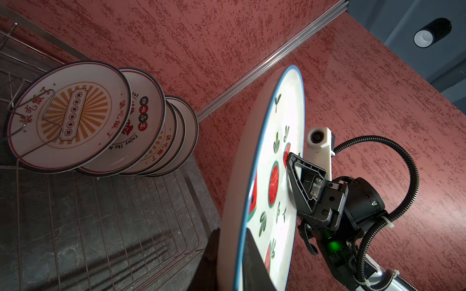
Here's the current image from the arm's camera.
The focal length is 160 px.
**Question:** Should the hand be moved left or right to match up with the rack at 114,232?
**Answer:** left

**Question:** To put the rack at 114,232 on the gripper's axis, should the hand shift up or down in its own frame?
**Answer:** down

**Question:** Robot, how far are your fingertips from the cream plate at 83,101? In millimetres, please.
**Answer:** about 316 millimetres

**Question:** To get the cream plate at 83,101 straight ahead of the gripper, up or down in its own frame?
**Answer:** up

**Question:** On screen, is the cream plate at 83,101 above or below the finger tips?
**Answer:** above

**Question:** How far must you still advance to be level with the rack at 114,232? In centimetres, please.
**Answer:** about 14.4 centimetres

